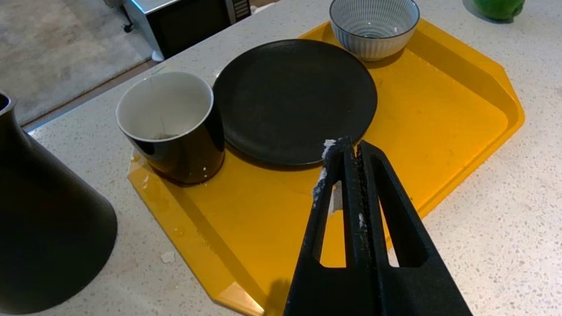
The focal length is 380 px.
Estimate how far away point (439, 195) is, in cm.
39.9
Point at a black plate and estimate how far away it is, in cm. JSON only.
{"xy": [294, 89], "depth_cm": 48.2}
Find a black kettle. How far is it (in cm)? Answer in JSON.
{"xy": [31, 220], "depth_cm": 29.0}
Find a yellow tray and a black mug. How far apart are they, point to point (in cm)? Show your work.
Yellow tray: at (450, 112), depth ≈ 47.5 cm
Black mug: at (168, 117), depth ≈ 40.5 cm
Difference in the image plane ≈ 32.7 cm
Depth difference = 47.5 - 40.5 = 7.0 cm
Total distance = √(difference in the image plane² + depth difference²) = √(32.7² + 7.0²) = 33.4 cm
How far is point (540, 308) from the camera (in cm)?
34.3
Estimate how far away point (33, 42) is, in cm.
201.6
